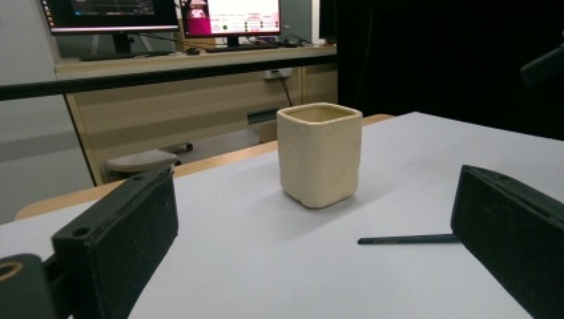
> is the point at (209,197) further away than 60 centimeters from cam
No
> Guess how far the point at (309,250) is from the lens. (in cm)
28.0 centimeters
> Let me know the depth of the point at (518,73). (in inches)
41.4 inches
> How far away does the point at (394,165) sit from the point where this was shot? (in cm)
44.7 centimeters
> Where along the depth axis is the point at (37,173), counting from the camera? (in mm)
1159 millimeters
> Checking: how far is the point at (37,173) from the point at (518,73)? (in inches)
74.7 inches
